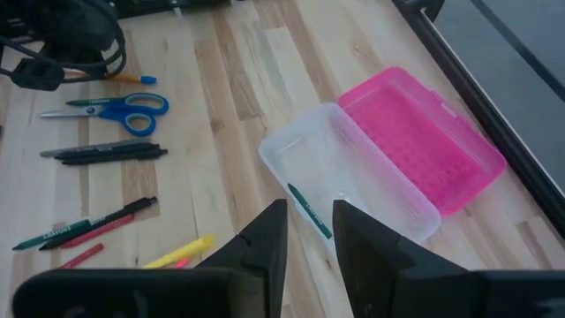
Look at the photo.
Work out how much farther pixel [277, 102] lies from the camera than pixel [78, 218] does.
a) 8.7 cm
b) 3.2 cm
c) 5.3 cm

a)

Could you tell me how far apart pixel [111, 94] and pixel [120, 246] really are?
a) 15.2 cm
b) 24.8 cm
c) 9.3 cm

b)

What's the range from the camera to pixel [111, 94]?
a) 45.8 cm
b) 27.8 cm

a)

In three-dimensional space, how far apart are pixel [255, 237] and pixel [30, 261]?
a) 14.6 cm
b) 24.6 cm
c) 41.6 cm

c)

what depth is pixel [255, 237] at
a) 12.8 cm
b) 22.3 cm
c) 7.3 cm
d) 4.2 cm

c)

